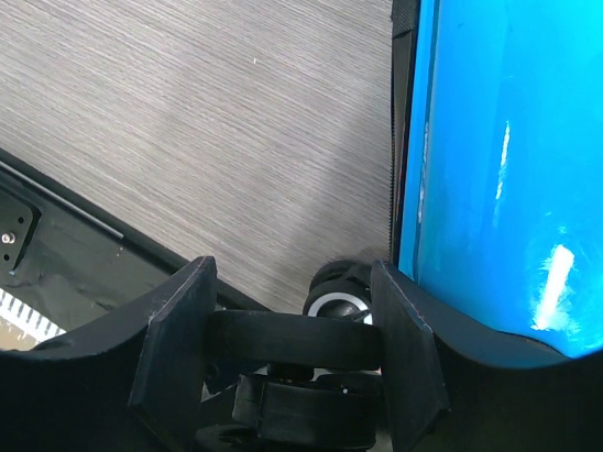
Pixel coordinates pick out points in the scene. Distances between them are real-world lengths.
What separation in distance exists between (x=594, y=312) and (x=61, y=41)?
0.425m

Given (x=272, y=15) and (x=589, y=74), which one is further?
(x=272, y=15)

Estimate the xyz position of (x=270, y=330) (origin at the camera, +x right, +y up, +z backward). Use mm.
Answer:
(-9, -28, -118)

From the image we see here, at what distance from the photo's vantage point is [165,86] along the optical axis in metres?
0.355

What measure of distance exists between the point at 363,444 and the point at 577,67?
111 millimetres

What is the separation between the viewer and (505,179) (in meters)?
0.108

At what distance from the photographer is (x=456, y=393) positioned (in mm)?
70

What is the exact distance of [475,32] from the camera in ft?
0.353

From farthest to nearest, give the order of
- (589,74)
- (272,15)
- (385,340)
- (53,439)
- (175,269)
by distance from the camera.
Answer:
(175,269)
(272,15)
(385,340)
(589,74)
(53,439)

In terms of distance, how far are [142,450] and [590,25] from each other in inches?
5.17

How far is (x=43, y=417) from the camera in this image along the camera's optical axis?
5.3cm

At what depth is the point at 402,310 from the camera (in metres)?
0.105

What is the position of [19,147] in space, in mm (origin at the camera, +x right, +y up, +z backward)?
(-258, 71, -389)

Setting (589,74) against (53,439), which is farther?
(589,74)

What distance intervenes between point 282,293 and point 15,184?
26.4cm

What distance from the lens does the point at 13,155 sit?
1.286ft

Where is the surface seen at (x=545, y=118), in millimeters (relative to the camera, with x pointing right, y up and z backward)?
(59, 26, -103)

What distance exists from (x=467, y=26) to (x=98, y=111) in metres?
0.344

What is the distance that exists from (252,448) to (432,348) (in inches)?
2.37

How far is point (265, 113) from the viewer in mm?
342

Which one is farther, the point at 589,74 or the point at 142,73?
the point at 142,73

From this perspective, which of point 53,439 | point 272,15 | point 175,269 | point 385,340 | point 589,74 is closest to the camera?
point 53,439

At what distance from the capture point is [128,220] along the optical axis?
378mm
